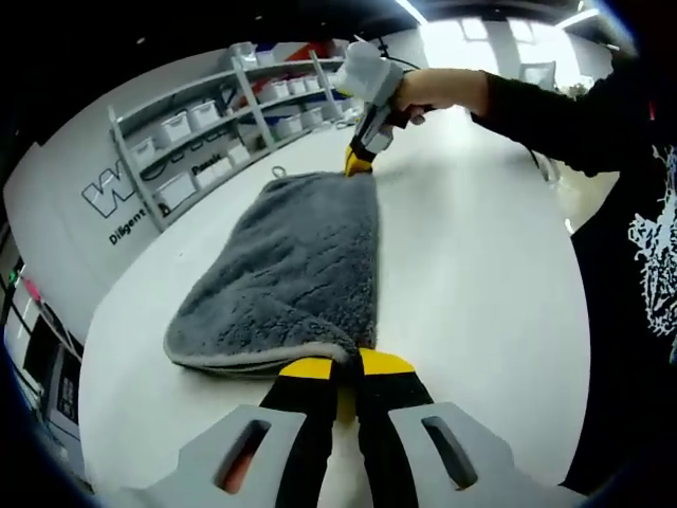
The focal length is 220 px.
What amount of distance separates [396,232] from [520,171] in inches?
8.49

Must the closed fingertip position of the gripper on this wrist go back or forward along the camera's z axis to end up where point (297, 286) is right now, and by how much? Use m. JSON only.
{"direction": "forward", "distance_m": 0.028}

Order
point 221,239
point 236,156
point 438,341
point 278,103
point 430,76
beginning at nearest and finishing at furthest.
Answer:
point 438,341 < point 430,76 < point 221,239 < point 236,156 < point 278,103

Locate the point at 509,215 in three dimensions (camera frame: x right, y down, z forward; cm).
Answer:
(16.1, -3.7, 16.9)

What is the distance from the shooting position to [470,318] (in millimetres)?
117

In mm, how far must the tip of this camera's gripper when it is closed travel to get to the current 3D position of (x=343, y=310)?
19

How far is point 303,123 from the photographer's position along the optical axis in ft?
9.861

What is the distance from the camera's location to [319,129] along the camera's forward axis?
49.65 inches

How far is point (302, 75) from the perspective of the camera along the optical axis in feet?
10.043

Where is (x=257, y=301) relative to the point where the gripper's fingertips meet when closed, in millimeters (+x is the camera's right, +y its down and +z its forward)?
(-56, -18, 21)

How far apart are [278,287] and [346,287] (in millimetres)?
48

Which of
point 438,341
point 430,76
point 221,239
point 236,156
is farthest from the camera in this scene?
point 236,156

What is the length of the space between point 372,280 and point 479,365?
0.311ft

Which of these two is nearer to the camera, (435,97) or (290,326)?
(290,326)

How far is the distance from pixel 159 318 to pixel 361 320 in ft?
0.984

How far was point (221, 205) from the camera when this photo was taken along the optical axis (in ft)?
1.917

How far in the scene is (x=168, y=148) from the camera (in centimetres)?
137.9

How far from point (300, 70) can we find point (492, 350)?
4.301 metres

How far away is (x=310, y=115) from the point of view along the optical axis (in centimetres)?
298.7

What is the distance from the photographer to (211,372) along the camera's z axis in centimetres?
14.2

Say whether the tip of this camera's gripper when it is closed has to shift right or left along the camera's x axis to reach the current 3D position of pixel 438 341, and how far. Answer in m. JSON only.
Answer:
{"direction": "right", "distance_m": 0.059}

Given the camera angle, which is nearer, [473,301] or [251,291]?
[473,301]

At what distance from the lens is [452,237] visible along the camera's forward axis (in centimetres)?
17.7

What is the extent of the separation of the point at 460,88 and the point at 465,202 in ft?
0.499

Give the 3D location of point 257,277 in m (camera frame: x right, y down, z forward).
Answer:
(-0.068, 0.020, 0.172)

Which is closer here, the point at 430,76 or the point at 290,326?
the point at 290,326

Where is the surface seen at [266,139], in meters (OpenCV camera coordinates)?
(-0.888, -1.338, 2.281)
